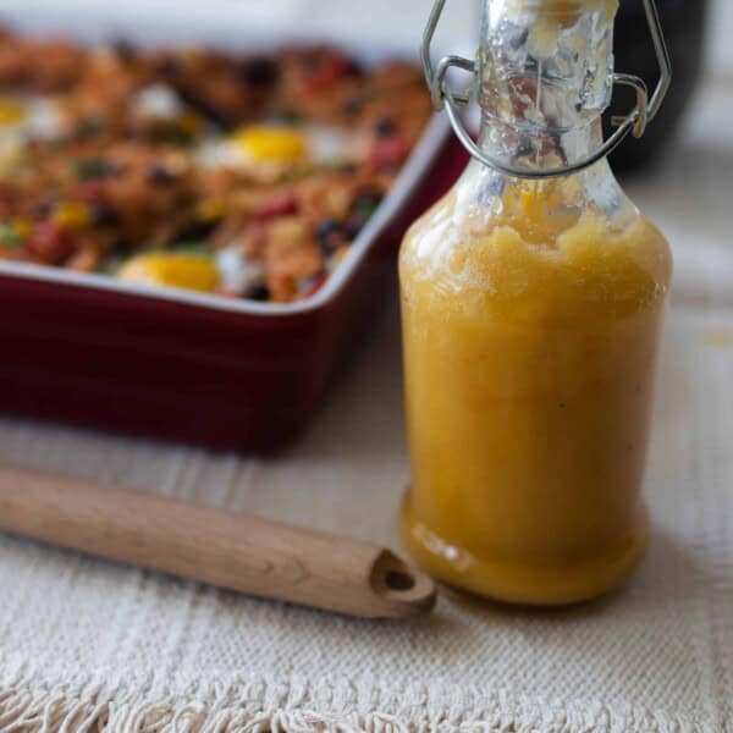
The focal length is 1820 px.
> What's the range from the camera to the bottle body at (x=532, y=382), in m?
It's roughly 0.418 meters from the lens.
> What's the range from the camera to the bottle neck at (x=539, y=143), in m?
It's roughly 0.400 meters from the lens.
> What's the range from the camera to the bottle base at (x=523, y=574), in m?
It's roughly 0.442 meters from the lens.
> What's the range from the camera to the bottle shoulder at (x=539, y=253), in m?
It's roughly 0.407 meters from the lens.
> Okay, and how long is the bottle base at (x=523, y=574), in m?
Somewhere around 0.054 meters.
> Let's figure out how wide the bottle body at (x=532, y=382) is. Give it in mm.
Somewhere near 56 millimeters.
